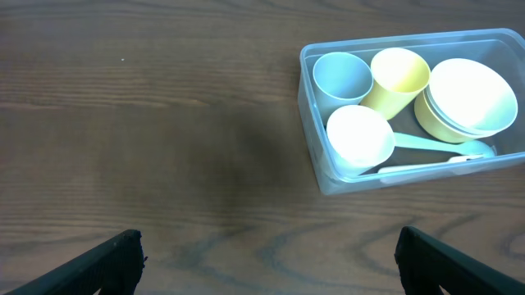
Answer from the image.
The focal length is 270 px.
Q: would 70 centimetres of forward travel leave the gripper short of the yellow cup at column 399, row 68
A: No.
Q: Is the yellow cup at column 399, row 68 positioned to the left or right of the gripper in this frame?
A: Right.
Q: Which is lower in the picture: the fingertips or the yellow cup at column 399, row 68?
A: The fingertips.
